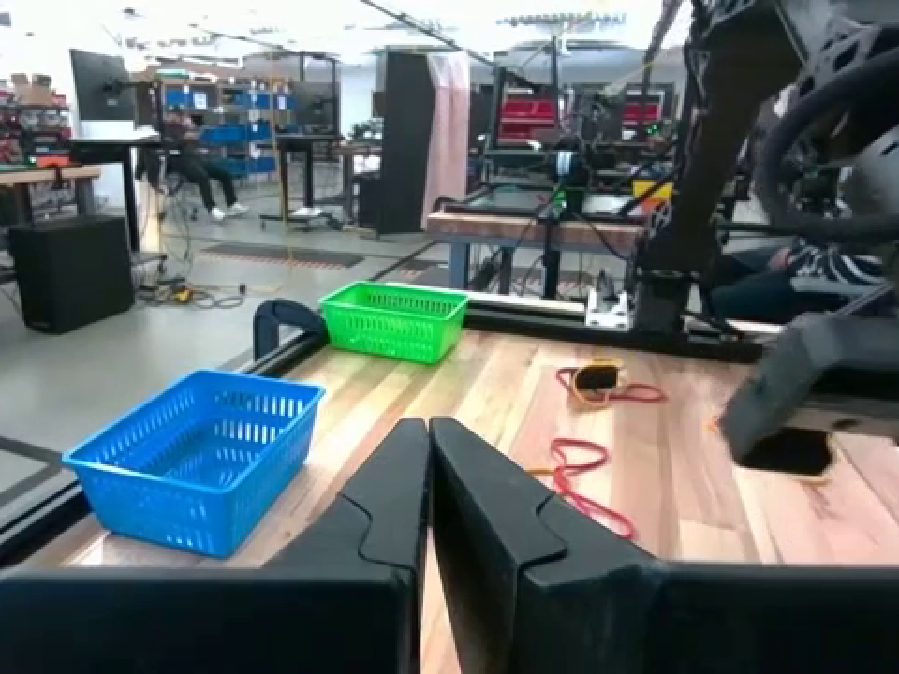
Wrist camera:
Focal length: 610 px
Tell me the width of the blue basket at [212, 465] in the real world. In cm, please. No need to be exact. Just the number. 17
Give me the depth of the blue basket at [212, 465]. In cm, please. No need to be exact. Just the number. 46
